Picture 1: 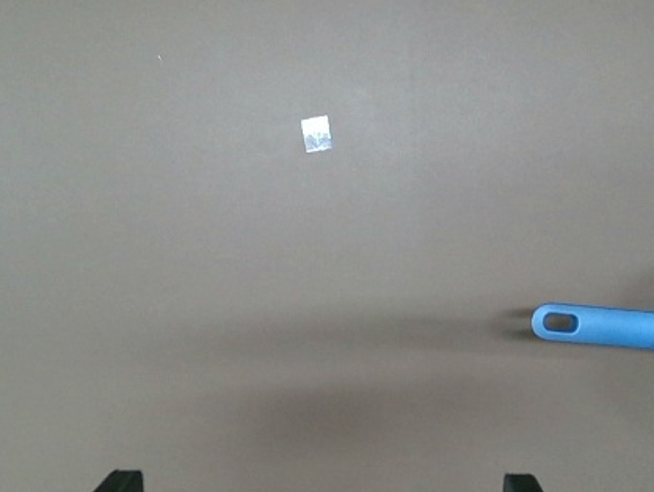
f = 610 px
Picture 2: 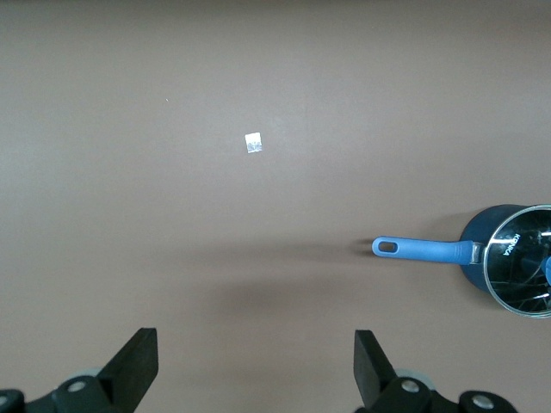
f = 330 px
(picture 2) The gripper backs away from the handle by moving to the left.
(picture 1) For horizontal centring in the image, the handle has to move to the left.
